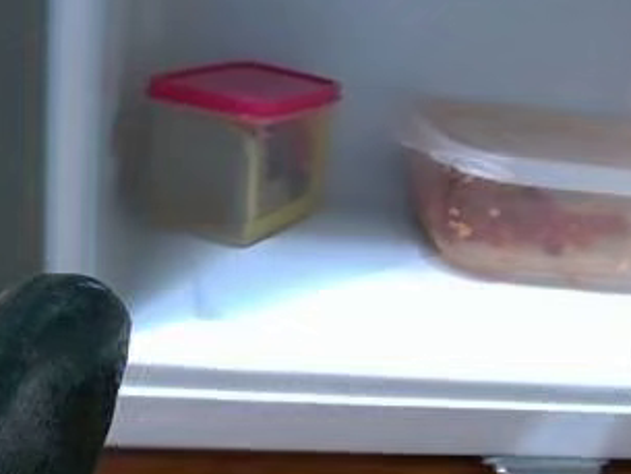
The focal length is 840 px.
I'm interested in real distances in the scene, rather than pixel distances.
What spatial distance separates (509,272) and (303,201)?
0.345ft

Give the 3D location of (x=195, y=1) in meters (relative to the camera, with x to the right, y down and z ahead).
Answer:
(-0.061, -0.120, 0.424)

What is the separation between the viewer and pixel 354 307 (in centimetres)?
34.4

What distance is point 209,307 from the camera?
1.063 feet

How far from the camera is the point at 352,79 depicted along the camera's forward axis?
452mm

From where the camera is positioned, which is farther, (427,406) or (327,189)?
(327,189)

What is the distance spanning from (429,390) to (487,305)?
7.3 centimetres

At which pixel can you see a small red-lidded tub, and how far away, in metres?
(241, 150), 0.370 metres

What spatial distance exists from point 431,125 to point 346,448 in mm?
171

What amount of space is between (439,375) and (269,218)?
0.395 ft

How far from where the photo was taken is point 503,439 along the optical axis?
31.0 centimetres

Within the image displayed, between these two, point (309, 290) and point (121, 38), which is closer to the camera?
point (121, 38)

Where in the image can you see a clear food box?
(596, 197)

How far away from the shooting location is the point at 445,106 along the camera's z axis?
1.489 feet

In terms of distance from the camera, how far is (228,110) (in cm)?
35.9

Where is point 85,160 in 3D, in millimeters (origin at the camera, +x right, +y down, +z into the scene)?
(-71, -23, 255)

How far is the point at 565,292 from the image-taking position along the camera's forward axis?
0.39 metres

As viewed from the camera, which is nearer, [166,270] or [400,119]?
[166,270]

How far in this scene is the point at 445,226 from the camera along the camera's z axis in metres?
0.39
